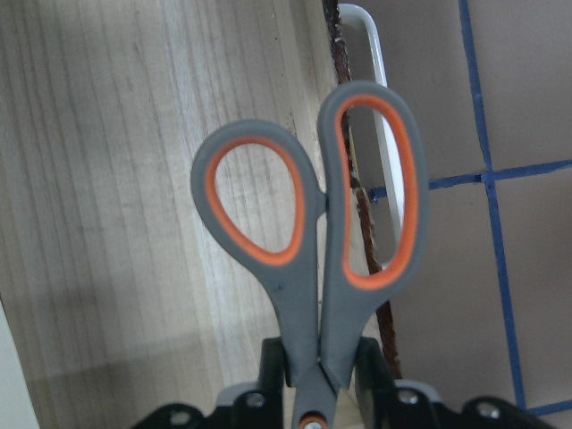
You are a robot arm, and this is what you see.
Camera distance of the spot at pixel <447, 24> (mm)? Approx. 401 millimetres
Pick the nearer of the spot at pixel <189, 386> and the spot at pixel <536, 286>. The spot at pixel <189, 386>
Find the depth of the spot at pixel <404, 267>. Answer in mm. Approx. 146 millimetres
